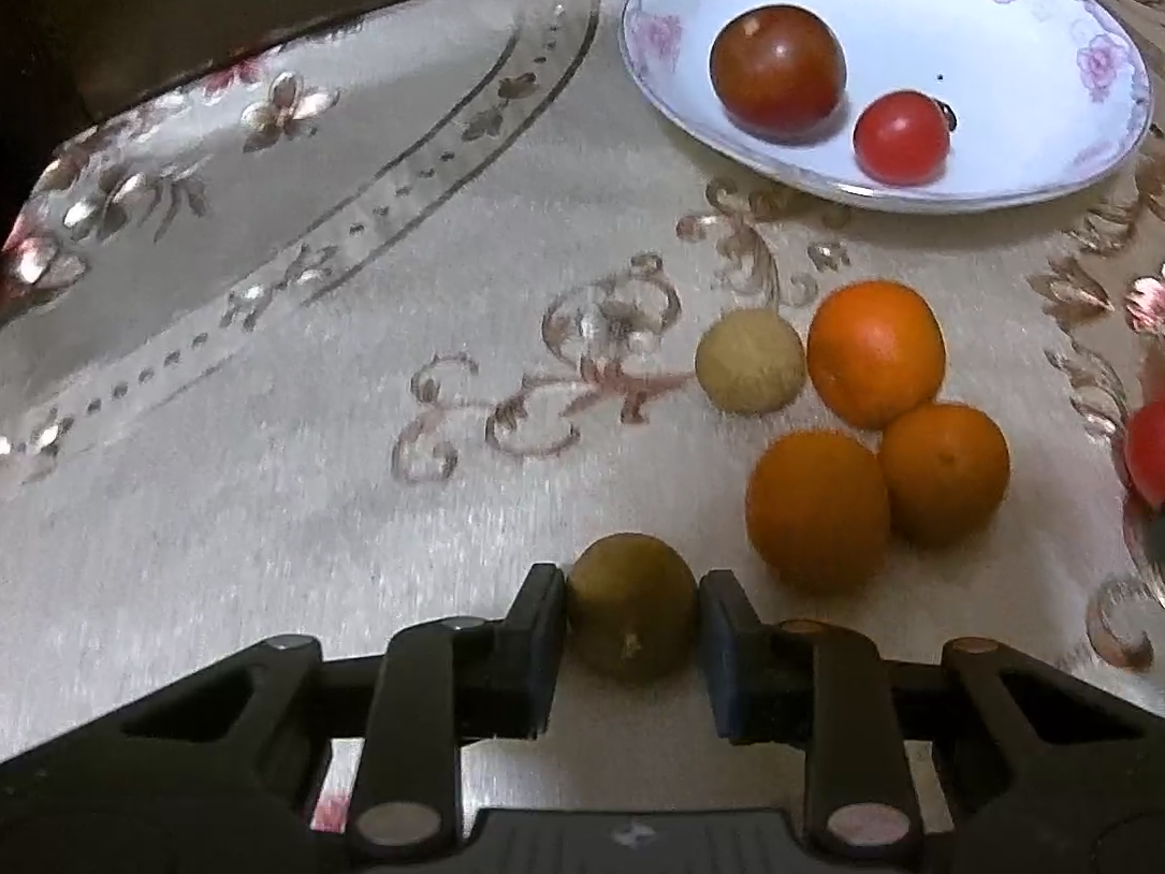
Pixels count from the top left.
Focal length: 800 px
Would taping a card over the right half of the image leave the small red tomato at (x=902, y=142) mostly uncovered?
No.
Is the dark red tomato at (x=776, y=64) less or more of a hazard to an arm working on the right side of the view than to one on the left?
More.
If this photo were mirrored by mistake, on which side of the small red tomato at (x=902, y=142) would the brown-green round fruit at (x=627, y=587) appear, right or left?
Right.
